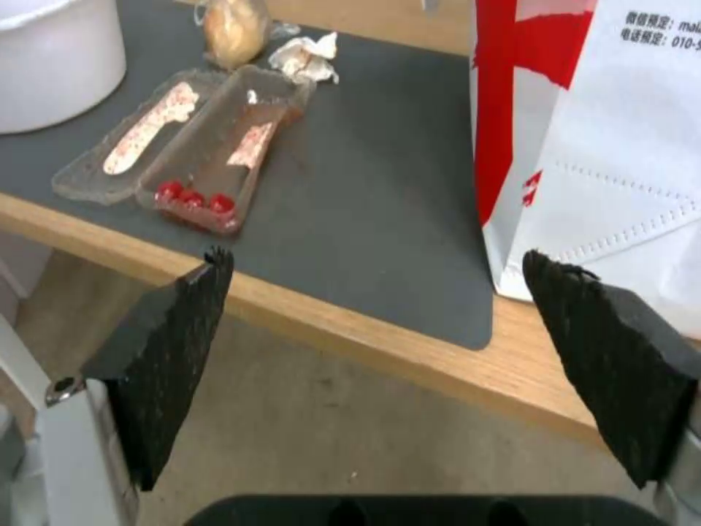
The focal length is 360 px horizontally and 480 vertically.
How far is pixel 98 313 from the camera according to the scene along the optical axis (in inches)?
46.51

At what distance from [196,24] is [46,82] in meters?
0.249

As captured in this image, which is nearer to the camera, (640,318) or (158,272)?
(640,318)

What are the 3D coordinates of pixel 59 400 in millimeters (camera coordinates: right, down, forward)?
(-59, 21, 71)

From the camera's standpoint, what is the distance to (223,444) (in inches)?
37.95

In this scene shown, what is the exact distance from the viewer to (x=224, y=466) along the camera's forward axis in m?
0.937

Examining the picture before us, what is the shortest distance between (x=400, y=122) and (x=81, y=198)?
0.351 m

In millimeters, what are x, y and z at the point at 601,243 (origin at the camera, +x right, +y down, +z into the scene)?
(175, -10, 246)

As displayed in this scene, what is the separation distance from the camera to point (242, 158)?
363mm

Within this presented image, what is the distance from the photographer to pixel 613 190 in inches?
8.97

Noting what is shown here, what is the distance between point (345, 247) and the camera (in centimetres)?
32.9

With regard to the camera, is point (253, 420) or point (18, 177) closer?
point (18, 177)

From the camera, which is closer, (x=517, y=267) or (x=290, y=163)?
(x=517, y=267)

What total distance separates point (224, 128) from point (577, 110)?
0.342 metres

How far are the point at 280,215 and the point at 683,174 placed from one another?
30.2 cm

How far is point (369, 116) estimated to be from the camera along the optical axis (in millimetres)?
445

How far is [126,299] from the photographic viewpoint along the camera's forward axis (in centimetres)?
121.6

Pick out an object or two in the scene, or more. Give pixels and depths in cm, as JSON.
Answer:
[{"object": "tray", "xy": [198, 153], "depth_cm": 37.2}]
